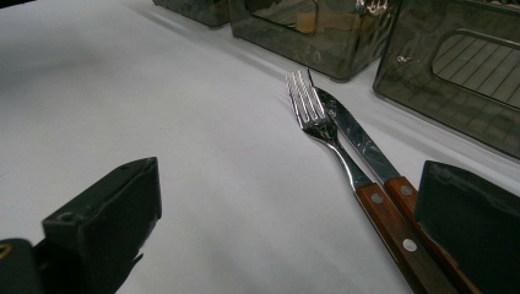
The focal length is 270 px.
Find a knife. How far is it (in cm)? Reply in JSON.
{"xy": [401, 191], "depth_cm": 14.2}
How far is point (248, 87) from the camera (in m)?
0.23
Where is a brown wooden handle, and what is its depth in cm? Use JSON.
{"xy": [427, 278], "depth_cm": 11.3}
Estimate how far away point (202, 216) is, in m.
0.15
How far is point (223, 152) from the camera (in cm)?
18.0
